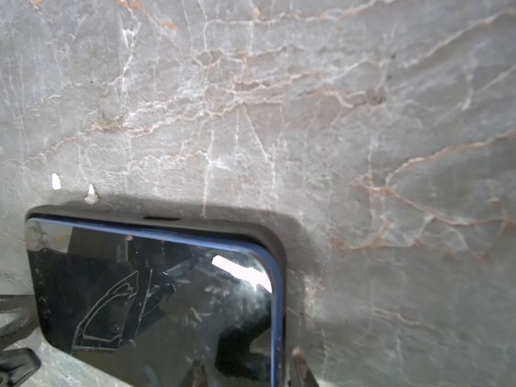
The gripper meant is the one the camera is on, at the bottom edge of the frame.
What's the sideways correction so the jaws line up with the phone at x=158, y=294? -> Left 35 mm.
